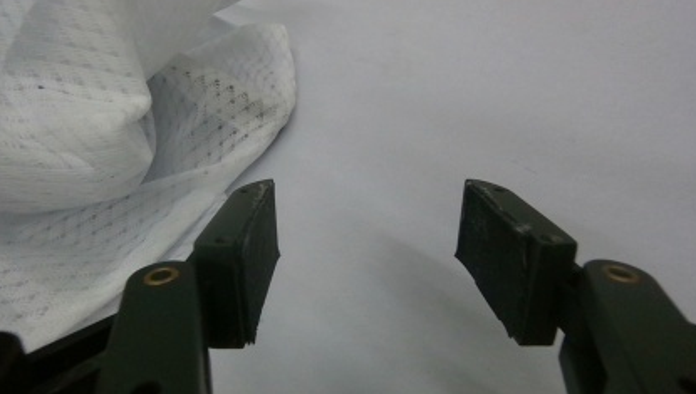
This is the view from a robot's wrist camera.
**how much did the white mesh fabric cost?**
i can't tell what it cost from a photo.

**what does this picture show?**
an open black gripper is over a plain pale surface, with a crumpled white mesh fabric off to the left.

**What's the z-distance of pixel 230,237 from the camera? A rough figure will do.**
0.07 m

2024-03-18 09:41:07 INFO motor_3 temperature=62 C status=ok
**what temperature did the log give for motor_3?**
the log gives 62 c for motor_3.

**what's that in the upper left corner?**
a crumpled white mesh cloth

